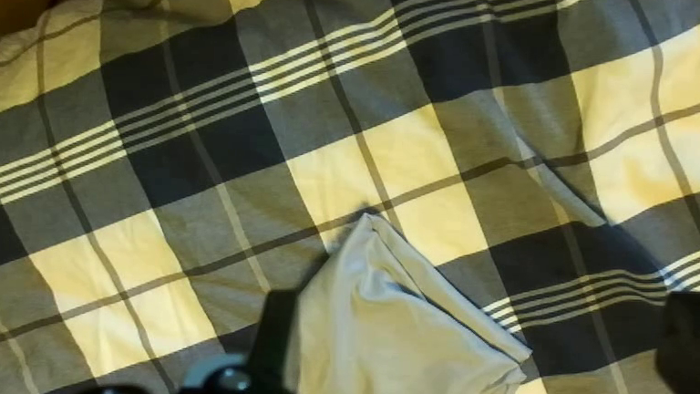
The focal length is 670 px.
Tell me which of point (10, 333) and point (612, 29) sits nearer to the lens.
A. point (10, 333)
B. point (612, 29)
B. point (612, 29)
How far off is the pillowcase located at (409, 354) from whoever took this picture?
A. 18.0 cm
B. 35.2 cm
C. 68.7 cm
C. 68.7 cm
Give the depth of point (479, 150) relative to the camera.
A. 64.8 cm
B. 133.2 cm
A. 64.8 cm
